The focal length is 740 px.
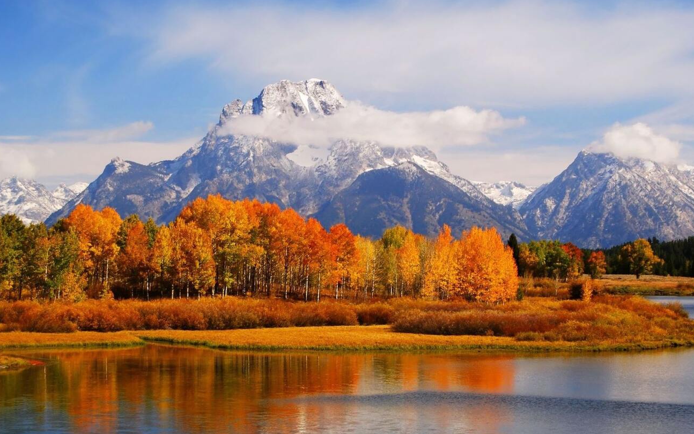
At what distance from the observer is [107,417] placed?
35.5 m

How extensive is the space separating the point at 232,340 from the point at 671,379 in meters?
39.2

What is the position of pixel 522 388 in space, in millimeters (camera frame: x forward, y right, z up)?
(44698, 10765, -10557)

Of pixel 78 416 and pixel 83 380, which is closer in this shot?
pixel 78 416

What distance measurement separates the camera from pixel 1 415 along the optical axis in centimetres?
3568

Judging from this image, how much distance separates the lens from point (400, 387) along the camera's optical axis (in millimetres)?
45418

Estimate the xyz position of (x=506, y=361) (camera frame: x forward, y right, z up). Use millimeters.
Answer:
(59240, 12937, -11742)

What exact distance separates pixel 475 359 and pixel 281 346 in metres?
17.8

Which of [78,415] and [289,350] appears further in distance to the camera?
[289,350]

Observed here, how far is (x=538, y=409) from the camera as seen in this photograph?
3796 cm

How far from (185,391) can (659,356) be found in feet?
135

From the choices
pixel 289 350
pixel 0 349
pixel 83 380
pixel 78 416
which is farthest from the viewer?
pixel 289 350

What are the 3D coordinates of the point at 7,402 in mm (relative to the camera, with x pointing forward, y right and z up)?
(39260, -17628, -9636)

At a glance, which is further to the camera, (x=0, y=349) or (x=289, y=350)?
(x=289, y=350)

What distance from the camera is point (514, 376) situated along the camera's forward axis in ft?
165

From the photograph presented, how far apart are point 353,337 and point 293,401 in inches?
1260

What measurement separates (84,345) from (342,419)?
40.3 meters

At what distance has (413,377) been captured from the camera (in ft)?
163

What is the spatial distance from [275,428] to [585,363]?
3321cm

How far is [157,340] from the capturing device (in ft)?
239

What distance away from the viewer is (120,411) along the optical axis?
3706 cm

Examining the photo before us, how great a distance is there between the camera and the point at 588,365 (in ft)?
187

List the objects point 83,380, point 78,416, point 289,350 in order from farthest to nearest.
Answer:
1. point 289,350
2. point 83,380
3. point 78,416
